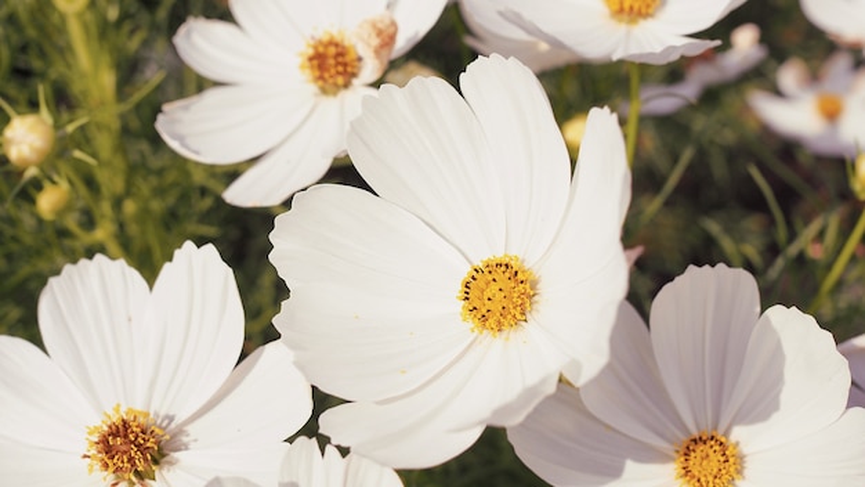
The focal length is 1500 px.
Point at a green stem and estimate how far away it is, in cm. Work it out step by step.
Position in the image: (633, 112)
Edges: (630, 166), (634, 62)
Size in pixels = √((634 − 630)² + (166 − 62)²) = 104 px
Actual size ≈ 2.1 cm
Distance from the camera = focal length × actual size / size in pixels = 1500 × 2.1 / 104 = 30.3 cm
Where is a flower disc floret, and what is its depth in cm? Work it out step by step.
Position in the image: (496, 293)
Edges: (473, 331), (520, 260)
Size in pixels = √((520 − 473)² + (331 − 260)²) = 85 px
Actual size ≈ 1.5 cm
Distance from the camera = focal length × actual size / size in pixels = 1500 × 1.5 / 85 = 26.5 cm
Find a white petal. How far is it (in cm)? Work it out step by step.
Position in the image: (589, 248)
Edges: (578, 383), (605, 109)
Size in pixels = √((605 − 578)² + (383 − 109)²) = 275 px
Actual size ≈ 4.7 cm
Distance from the camera = focal length × actual size / size in pixels = 1500 × 4.7 / 275 = 25.6 cm
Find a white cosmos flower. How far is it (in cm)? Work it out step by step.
Position in the image: (453, 263)
Edges: (348, 443), (547, 103)
Size in pixels = √((547 − 348)² + (443 − 103)²) = 394 px
Actual size ≈ 7.3 cm
Distance from the camera = focal length × actual size / size in pixels = 1500 × 7.3 / 394 = 27.8 cm
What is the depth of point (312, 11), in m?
0.345
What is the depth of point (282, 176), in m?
0.319
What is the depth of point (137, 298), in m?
0.292
